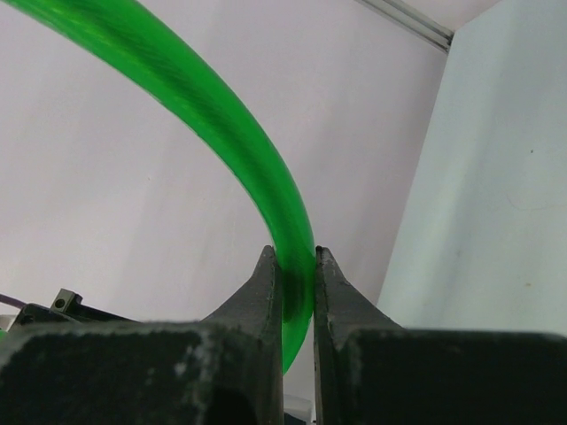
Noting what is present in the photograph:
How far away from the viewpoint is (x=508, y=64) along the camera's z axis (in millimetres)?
575

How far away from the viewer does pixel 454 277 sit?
53.3 centimetres

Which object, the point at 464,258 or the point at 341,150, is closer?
the point at 464,258

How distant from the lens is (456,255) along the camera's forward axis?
0.54 meters

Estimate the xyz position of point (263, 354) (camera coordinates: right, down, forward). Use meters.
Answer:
(-0.003, 0.023, 0.060)

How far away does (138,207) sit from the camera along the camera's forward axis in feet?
2.12

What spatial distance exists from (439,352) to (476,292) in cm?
52.3

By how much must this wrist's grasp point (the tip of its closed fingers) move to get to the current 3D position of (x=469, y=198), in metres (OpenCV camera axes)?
(0.272, -0.038, 0.409)

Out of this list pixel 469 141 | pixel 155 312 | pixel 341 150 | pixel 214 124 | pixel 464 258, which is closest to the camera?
pixel 214 124

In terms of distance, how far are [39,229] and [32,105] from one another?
19.3 cm

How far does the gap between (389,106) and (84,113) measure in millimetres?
566

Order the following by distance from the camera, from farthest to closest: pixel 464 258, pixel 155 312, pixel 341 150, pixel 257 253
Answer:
pixel 341 150, pixel 257 253, pixel 155 312, pixel 464 258

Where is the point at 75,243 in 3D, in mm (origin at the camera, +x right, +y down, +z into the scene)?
(-329, 49, 619)

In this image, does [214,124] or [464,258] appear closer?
[214,124]

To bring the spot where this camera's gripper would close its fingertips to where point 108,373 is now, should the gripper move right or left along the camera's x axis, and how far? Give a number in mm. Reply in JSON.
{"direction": "left", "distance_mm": 22}

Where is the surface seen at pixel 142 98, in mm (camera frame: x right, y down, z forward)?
(-236, -191, 651)

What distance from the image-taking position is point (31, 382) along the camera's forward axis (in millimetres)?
33

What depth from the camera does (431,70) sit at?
2.674 ft

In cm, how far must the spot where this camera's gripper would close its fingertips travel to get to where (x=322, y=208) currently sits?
59.2

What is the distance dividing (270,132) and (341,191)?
17.9cm

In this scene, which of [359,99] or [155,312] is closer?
[155,312]

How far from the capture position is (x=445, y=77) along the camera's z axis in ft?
2.41

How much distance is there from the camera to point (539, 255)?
16.53 inches

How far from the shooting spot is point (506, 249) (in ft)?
1.52

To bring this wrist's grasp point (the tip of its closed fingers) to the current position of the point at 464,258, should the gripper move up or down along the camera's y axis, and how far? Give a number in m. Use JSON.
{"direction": "down", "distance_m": 0.047}

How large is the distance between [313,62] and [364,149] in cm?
19.7
